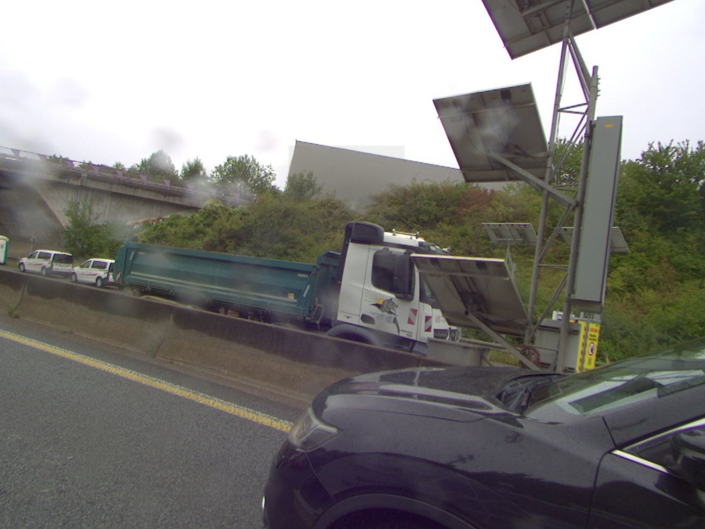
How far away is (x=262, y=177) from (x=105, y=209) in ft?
73.7

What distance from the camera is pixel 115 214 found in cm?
4737

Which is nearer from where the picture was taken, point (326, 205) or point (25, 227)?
point (326, 205)

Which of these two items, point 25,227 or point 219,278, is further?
point 25,227

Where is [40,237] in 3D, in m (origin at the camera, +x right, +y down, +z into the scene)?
(-31.69, -2.67, 49.05)

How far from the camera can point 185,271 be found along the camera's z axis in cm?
1192

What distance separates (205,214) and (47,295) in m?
37.3

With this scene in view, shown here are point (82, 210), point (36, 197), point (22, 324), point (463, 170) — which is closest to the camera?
point (463, 170)

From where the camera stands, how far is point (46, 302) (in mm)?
8942

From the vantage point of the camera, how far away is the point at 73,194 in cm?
4681

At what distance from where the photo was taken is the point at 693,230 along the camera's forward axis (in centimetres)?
3058

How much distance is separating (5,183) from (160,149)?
2114 centimetres

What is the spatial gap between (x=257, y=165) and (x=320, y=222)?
24.2 meters

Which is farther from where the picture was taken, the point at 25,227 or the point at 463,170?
the point at 25,227

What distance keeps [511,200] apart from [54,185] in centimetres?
4124

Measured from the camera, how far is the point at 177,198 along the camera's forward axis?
47249 millimetres

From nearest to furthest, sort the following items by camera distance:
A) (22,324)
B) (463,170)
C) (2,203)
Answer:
(463,170) → (22,324) → (2,203)

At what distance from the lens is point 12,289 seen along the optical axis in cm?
951

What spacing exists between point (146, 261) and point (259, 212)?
2781 cm

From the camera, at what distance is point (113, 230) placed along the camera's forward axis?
44132 millimetres

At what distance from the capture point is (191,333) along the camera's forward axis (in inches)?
286

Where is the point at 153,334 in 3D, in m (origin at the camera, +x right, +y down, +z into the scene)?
(-3.07, 1.03, 7.53)

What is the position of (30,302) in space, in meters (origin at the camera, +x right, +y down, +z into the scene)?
(-6.10, 0.70, 9.13)
